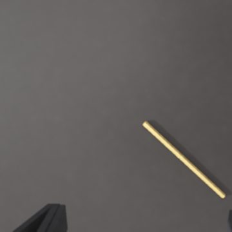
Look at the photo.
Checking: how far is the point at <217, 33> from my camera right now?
16.0 cm.
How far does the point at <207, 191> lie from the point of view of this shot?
19.5 cm.
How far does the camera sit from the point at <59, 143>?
19.4 cm.
